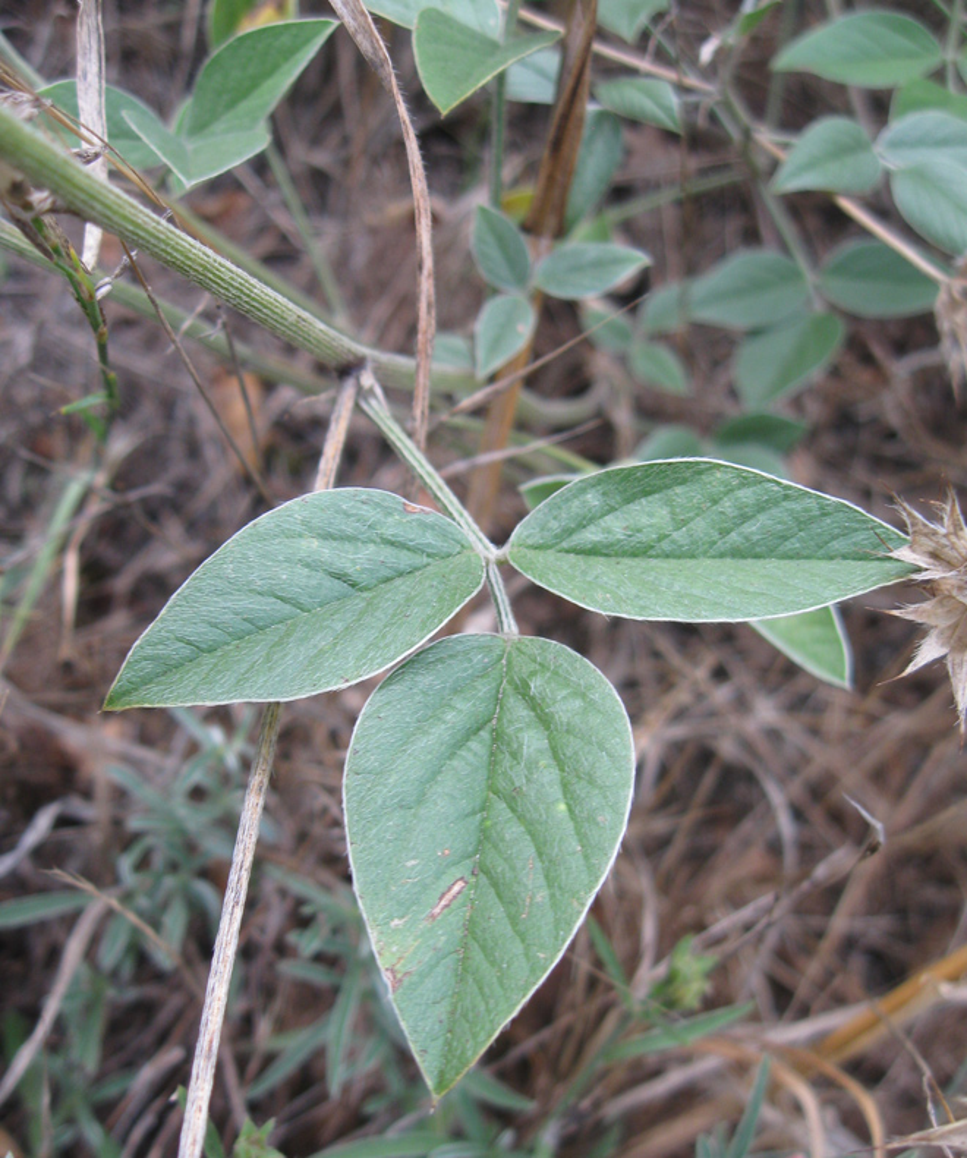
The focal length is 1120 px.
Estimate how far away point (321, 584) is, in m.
0.113
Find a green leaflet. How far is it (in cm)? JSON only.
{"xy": [481, 828], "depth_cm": 10.6}
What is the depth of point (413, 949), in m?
0.100
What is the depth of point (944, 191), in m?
0.151
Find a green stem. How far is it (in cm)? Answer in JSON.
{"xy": [421, 465], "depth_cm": 13.2}
